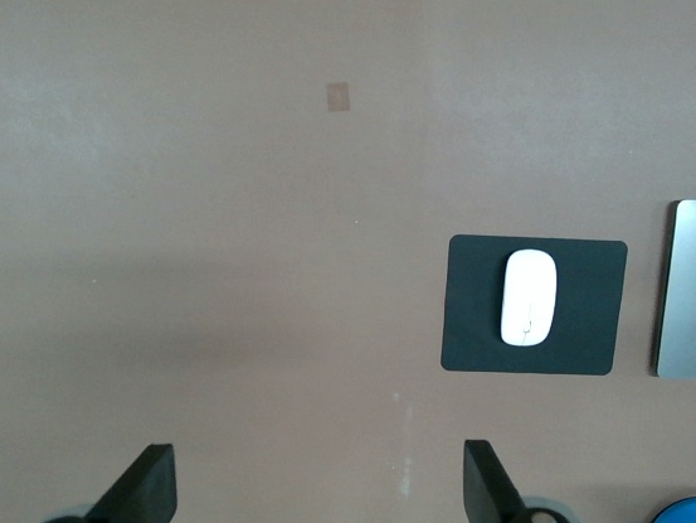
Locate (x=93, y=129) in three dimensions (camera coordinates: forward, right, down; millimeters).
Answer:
(536, -279, -145)

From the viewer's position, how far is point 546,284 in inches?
21.63

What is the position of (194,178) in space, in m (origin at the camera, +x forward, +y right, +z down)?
(0.544, -0.171, -0.092)

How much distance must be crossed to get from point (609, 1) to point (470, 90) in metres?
0.172

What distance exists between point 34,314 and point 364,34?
19.35 inches

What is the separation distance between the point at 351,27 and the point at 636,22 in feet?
1.000

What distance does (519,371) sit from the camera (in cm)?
57.8

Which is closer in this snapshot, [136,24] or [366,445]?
[136,24]

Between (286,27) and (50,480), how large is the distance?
60.8 centimetres

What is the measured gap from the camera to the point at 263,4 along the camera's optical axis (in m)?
0.515

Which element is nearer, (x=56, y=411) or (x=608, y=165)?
(x=608, y=165)

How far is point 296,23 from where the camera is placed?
1.701 ft

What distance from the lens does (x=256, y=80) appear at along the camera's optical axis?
528mm

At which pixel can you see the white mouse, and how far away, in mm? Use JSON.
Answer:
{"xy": [530, 296], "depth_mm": 551}

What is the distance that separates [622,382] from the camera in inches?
22.84

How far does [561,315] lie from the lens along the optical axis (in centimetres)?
56.7

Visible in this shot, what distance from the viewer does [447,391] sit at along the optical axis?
1.910 ft
